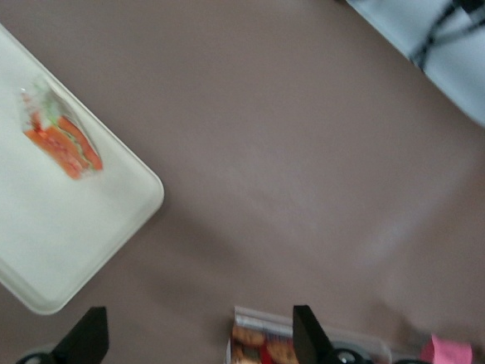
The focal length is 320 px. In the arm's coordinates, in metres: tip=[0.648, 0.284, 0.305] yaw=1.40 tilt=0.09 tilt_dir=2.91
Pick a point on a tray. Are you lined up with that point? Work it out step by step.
Tray: at (43, 230)
Spot straight below the gripper: (216, 228)
Offset right in the picture ≈ -0.251 m
Offset up in the picture ≈ 0.003 m
Picture right, in the arm's axes = (cos(yaw), sin(yaw)) = (cos(1.40), sin(1.40)) = (0.170, 0.985)
Picture up, in the arm's axes = (-sin(yaw), cos(yaw)) = (-0.985, 0.170)
Move = offset right × picture right + offset up × picture up = -0.251 × (0.170, 0.985) + 0.003 × (-0.985, 0.170) = (-0.046, -0.247) m
Goal = tip + move = (0.648, 0.284) + (-0.046, -0.247) = (0.602, 0.037) m
Length of the move = √((-0.046)² + (-0.247)²) = 0.251 m
Lined up (within 0.02 m)? 0.251 ≥ 0.02, so no
